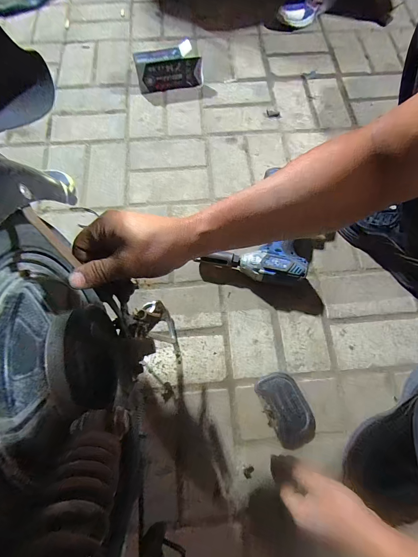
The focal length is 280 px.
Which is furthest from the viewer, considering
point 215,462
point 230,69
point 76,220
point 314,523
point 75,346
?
point 230,69

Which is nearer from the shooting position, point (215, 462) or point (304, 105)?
point (215, 462)

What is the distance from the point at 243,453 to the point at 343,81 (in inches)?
36.77

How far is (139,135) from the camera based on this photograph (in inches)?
27.67

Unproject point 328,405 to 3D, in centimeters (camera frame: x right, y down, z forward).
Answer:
(21.3, 22.6, 49.3)

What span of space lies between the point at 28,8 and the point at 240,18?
68.6cm

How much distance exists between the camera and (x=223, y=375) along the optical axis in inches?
20.14

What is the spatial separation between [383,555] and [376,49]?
1.091m

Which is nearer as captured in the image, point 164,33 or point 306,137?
point 306,137

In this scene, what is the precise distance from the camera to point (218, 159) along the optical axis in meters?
0.683

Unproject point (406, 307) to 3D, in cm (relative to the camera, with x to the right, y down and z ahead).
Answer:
(39.6, 5.9, 55.5)

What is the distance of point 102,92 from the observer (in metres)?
0.750

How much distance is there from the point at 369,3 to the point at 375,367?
111.8cm

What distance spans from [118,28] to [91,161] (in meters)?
0.494

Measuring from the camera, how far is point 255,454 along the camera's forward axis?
46.8cm

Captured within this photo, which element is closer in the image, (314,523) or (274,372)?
(314,523)

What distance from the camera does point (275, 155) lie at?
2.274 feet

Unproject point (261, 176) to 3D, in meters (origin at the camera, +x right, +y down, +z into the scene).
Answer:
(0.131, -0.252, 0.689)

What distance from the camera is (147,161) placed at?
687mm

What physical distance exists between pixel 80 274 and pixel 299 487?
14.13 inches

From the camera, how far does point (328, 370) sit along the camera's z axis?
51.6cm

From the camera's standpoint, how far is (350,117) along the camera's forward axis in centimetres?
73.8

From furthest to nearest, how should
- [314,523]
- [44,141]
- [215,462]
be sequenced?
1. [44,141]
2. [215,462]
3. [314,523]
